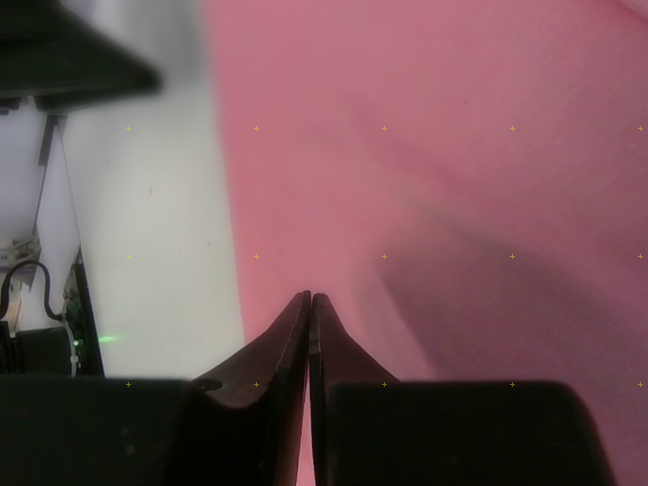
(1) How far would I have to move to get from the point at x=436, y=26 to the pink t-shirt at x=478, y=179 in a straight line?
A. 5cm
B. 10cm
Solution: A.
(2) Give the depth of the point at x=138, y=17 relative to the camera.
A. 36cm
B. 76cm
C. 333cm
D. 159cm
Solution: A.
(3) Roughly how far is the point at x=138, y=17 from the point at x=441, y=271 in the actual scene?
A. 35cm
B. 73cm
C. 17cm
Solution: A.
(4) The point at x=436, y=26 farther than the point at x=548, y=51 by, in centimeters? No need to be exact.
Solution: 3cm.
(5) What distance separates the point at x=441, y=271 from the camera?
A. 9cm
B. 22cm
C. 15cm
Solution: C.
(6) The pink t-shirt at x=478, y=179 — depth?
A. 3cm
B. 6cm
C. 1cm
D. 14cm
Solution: D.
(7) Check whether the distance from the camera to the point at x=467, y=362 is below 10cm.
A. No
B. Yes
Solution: A.
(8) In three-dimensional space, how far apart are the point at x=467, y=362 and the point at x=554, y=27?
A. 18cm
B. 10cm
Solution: B.
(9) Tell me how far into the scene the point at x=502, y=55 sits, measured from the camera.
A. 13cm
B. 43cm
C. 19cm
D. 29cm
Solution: A.
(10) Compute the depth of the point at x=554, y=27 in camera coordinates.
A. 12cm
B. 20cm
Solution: A.
